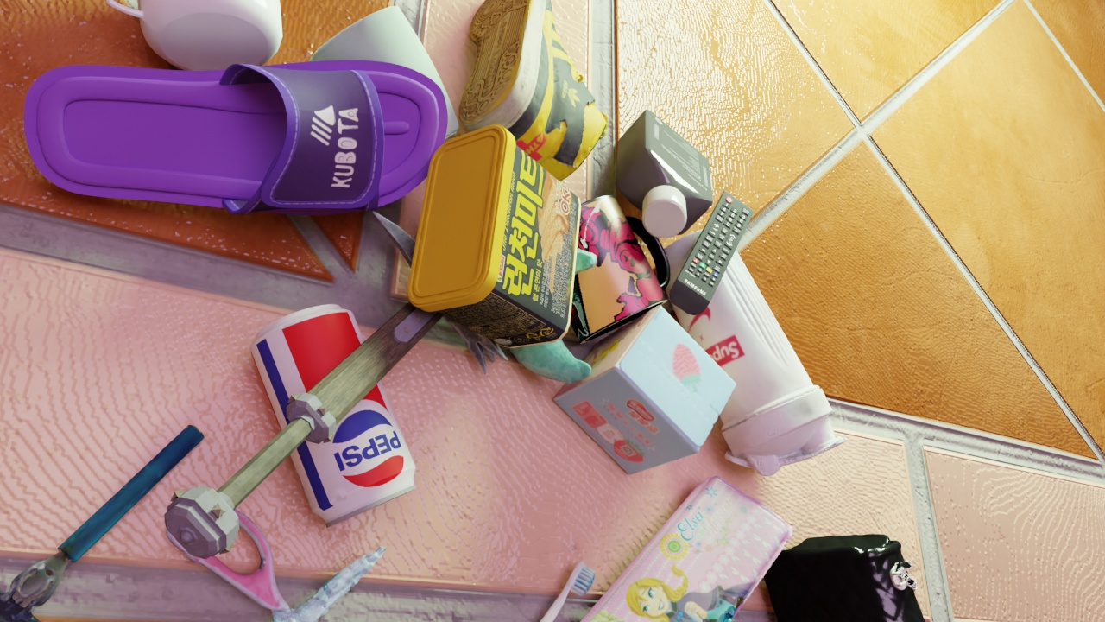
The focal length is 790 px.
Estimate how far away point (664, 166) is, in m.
0.692
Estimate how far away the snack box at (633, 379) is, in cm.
63.8
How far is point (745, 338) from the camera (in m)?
0.666
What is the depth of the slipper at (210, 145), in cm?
51.8
